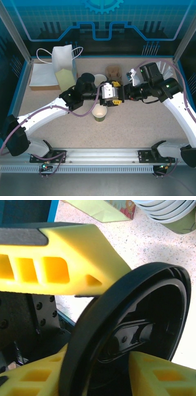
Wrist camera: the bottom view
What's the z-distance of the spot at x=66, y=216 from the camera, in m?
0.617 m
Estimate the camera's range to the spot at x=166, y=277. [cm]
7.3 cm
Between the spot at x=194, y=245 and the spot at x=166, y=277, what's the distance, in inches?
12.2 in
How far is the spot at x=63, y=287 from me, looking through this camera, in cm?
6.6 cm
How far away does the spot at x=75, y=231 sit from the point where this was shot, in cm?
6.4 cm
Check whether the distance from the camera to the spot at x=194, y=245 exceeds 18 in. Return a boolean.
false
